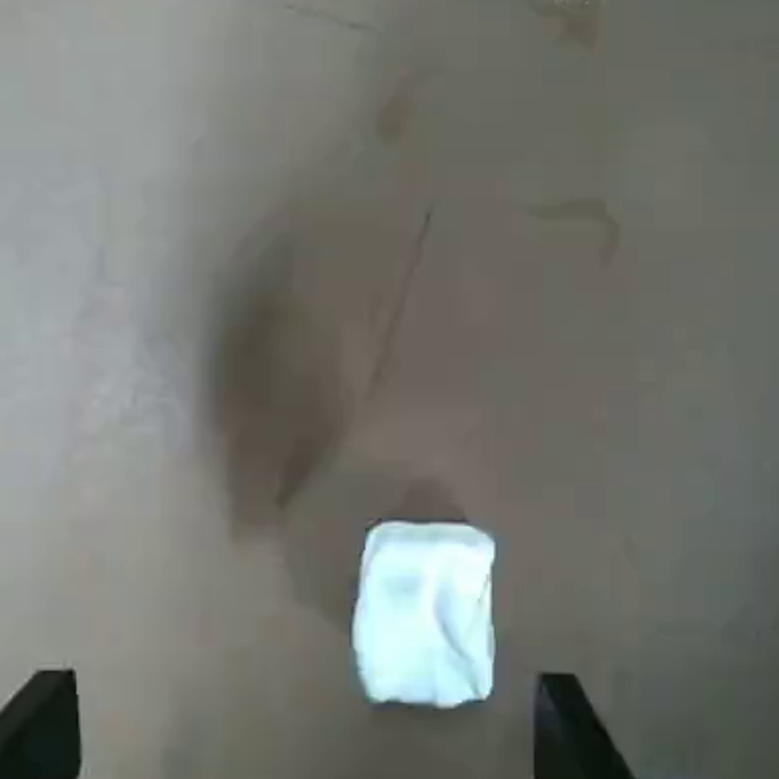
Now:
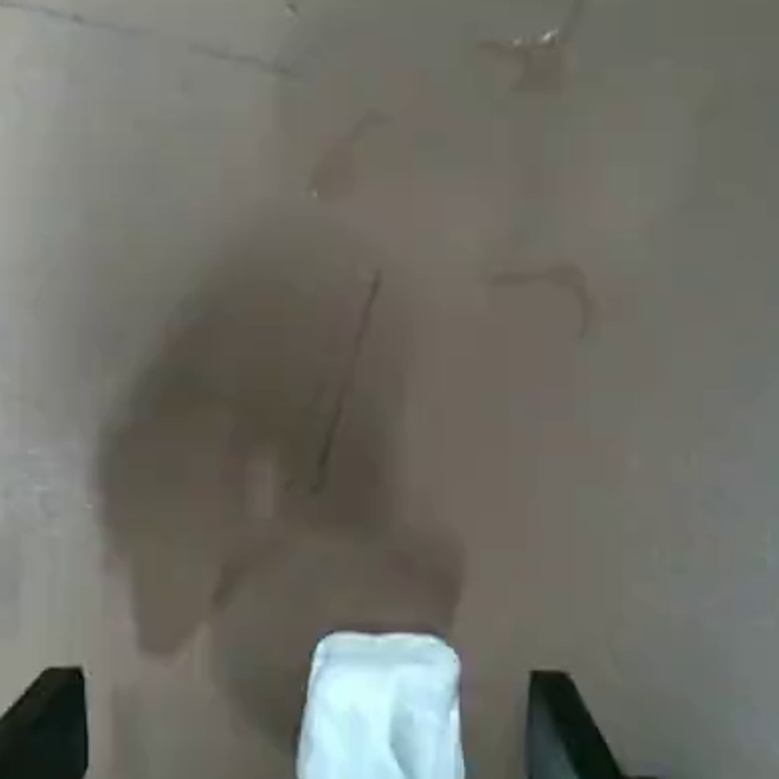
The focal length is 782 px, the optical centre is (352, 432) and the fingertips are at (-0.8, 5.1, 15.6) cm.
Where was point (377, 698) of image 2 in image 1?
[425, 571]
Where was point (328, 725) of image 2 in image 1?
[381, 597]
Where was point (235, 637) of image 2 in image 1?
[301, 525]
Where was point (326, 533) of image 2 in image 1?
[381, 430]
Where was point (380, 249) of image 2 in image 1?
[433, 185]
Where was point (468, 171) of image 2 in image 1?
[511, 117]
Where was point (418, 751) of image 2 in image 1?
[457, 621]
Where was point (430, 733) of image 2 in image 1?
[468, 605]
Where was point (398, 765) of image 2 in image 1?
[441, 631]
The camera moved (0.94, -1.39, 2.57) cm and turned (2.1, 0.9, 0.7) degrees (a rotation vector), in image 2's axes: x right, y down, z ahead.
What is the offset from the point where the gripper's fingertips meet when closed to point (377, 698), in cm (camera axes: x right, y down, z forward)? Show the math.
Same point in image 1: (425, 571)
Lens distortion: small
With the camera's turn undone = (425, 571) rotated by (-2.1, -0.9, -0.7) degrees = (415, 600)
Shift in y = 600 − 698 = -98 px
Pixels from centre = 600 − 432 = 168 px
Depth = (focal length × move down − pixels from centre × move ahead) ÷ shift = (782 × (-1.39) − 168 × 2.57) ÷ (-98) = (-1086.98 − 431.76) ÷ (-98) = -1518.74 ÷ (-98) = 15.5 cm
Right of the camera = (x − centre x) × depth ÷ focal length = (377 − 352) × 15.5 ÷ 782 = 0.5 cm
Down from the camera = (y − centre y) × depth ÷ focal length = (698 − 432) × 15.5 ÷ 782 = 5.3 cm
Offset = (right, down, depth) − fingertips = (0.5, 5.3, 15.5) − (-0.8, 5.1, 15.6) = (1.3, 0.2, -0.1) cm
Between the fingers? yes
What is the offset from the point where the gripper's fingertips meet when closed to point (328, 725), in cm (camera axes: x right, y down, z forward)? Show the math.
Same point in image 1: (381, 597)
Lens distortion: small
With the camera's turn undone = (381, 597) rotated by (-2.1, -0.9, -0.7) degrees = (371, 627)
Shift in y = 627 − 725 = -98 px
Pixels from centre = 627 − 432 = 195 px
Depth = (focal length × move down − pixels from centre × move ahead) ÷ shift = (782 × (-1.39) − 195 × 2.57) ÷ (-98) = (-1086.98 − 501.15) ÷ (-98) = -1588.13 ÷ (-98) = 16.2 cm
Right of the camera = (x − centre x) × depth ÷ focal length = (328 − 352) × 16.2 ÷ 782 = -0.5 cm
Down from the camera = (y − centre y) × depth ÷ focal length = (725 − 432) × 16.2 ÷ 782 = 6.1 cm
Offset = (right, down, depth) − fingertips = (-0.5, 6.1, 16.2) − (-0.8, 5.1, 15.6) = (0.3, 1.0, 0.6) cm
Between the fingers? maybe
